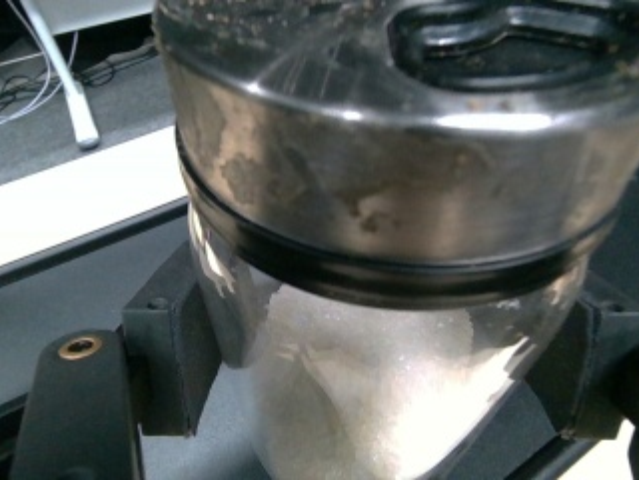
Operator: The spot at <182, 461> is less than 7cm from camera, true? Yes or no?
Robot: No.
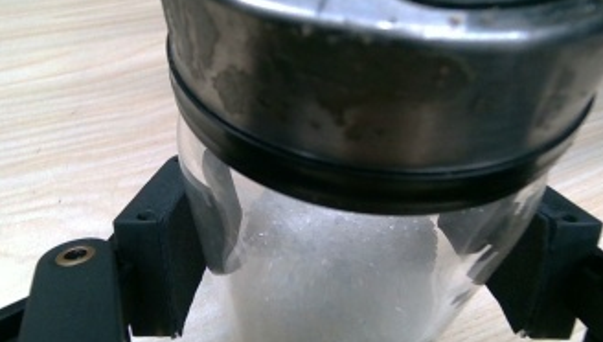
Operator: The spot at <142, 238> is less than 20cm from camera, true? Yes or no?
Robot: Yes.
